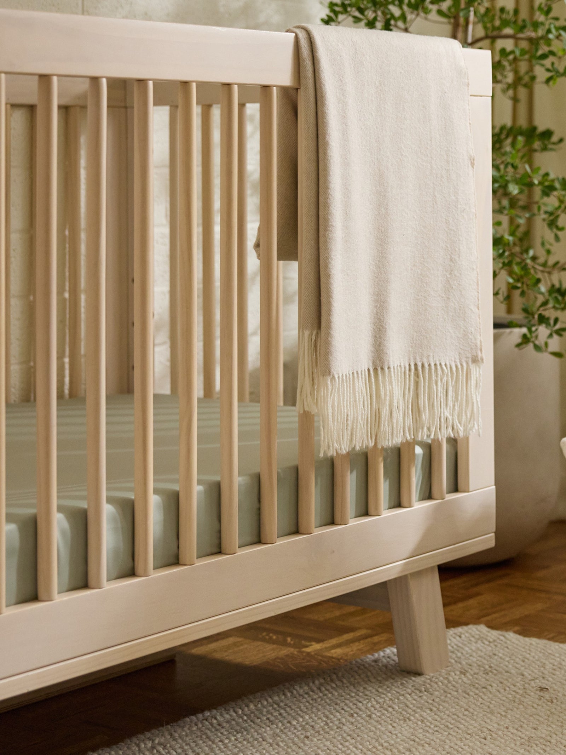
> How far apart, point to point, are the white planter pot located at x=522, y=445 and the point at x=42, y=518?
Approximately 1.42 m.
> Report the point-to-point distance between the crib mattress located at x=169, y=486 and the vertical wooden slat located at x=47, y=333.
Close to 0.30 m.
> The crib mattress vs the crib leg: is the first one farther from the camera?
nope
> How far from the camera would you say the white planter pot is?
The white planter pot sits about 2.90 m away.
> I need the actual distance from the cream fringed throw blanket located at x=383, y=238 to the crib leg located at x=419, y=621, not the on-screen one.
About 0.60 m.
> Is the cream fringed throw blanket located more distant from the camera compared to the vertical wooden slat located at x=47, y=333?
yep
